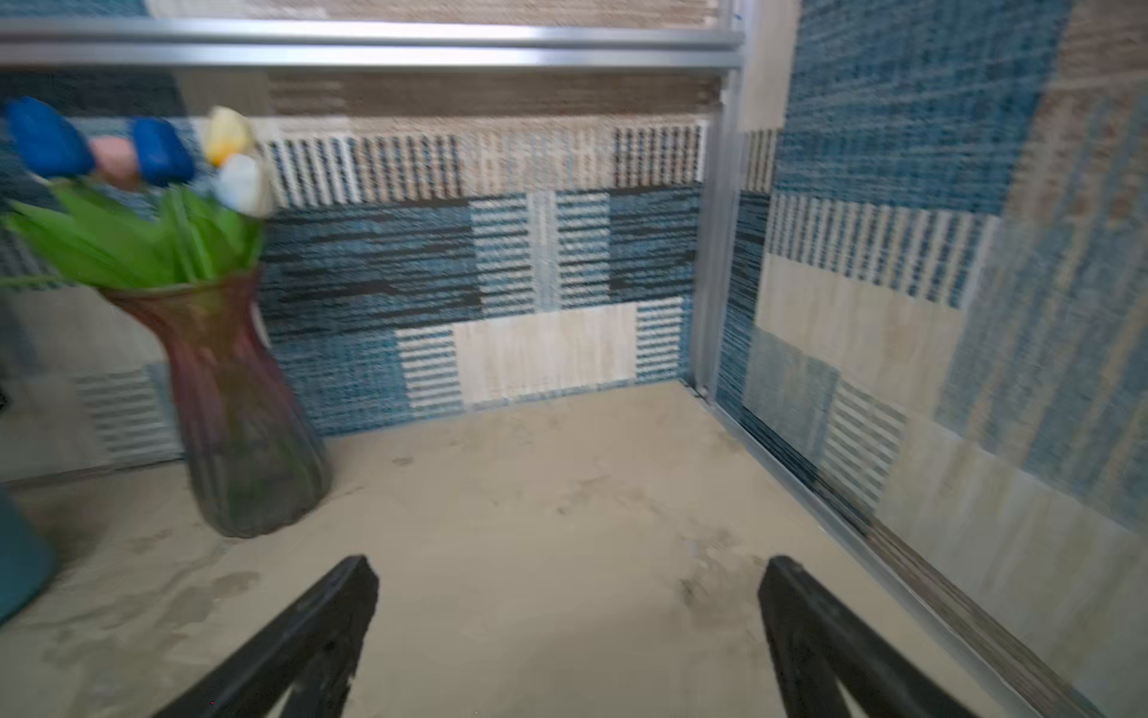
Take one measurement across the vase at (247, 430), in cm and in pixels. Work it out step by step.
Physical span ~ 20.7 cm
Edge pixels: (181, 285), (289, 523)
Apparent span = sqrt((289 - 181)**2 + (523 - 285)**2) = 261 px
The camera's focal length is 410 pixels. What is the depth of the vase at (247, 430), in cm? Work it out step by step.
Depth = focal length * physical span / apparent span = 410 * 20.7 / 261 = 32.5 cm
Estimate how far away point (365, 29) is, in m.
0.351
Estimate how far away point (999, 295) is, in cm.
26.3
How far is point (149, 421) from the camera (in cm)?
47.7
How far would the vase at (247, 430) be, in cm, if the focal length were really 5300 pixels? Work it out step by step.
Depth = focal length * physical span / apparent span = 5300 * 20.7 / 261 = 420.3 cm
